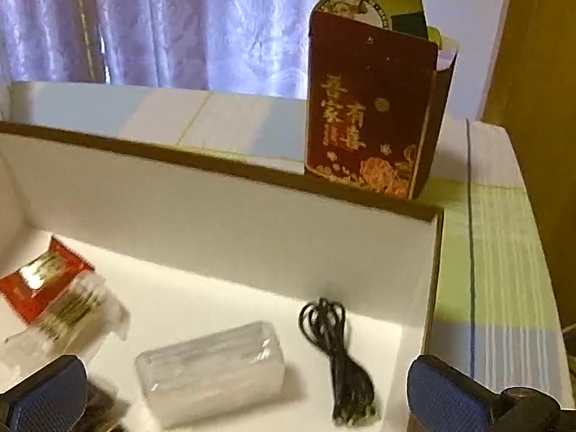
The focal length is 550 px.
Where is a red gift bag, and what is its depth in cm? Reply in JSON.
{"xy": [371, 106], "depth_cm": 40.8}
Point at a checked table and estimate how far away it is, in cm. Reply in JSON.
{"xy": [498, 222], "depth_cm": 45.5}
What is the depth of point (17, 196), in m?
0.437
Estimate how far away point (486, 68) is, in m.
0.551
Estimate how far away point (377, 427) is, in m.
0.326
